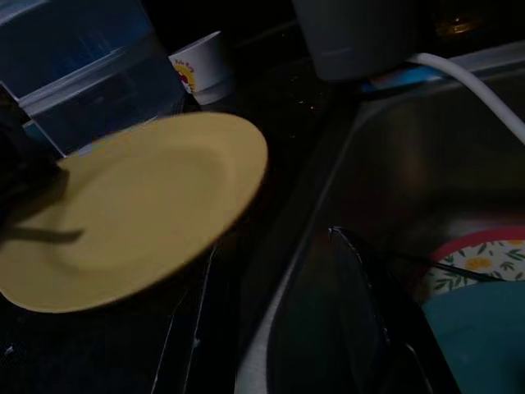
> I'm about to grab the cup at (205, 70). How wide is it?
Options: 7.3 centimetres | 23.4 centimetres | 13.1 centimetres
7.3 centimetres
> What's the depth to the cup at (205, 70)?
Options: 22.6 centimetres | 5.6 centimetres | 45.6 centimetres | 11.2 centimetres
45.6 centimetres
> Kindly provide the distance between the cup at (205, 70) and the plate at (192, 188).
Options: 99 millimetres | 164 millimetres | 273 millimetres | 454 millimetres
273 millimetres
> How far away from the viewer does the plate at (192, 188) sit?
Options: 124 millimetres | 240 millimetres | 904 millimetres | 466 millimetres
240 millimetres
